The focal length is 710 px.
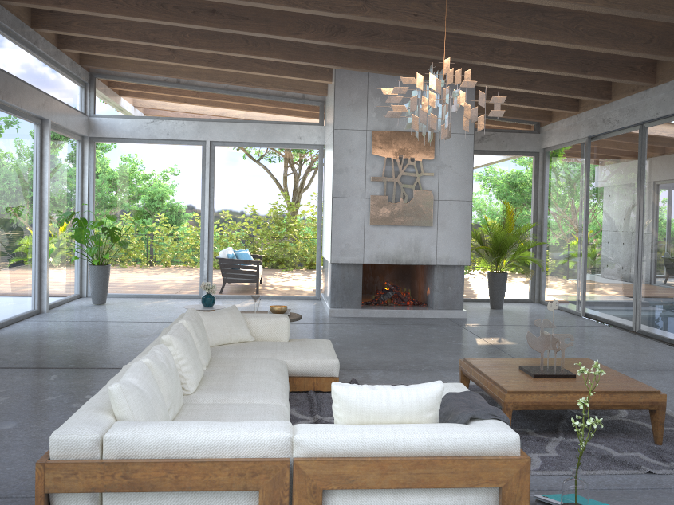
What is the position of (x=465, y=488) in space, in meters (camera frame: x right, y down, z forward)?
(0.53, 0.98, 2.93)

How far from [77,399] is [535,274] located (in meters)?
9.06

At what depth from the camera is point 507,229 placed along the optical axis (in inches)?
451

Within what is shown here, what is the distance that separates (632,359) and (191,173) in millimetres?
7663

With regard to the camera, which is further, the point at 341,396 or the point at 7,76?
the point at 7,76

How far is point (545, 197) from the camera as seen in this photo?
12.3 metres

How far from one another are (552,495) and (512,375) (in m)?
1.35

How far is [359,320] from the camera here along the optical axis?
9817mm

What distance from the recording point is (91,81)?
11.8 metres

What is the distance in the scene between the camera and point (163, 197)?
39.4 feet

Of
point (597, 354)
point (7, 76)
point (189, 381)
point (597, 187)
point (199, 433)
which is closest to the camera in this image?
point (199, 433)

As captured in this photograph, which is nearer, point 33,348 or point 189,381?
point 189,381

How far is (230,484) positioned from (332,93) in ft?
27.2

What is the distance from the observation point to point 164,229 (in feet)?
39.5

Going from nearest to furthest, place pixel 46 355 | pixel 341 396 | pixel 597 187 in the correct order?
pixel 341 396, pixel 46 355, pixel 597 187

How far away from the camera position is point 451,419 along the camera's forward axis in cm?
317

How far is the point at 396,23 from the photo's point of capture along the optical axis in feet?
23.5

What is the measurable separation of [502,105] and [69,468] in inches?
407

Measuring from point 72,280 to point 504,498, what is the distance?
1001 centimetres

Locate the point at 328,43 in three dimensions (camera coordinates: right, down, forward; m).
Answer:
(-0.10, -2.45, 8.24)

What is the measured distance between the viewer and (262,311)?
7.17 metres

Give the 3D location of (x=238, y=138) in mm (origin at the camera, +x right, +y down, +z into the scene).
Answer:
(-1676, -1928, 11989)

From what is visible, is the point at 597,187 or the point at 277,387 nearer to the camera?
the point at 277,387
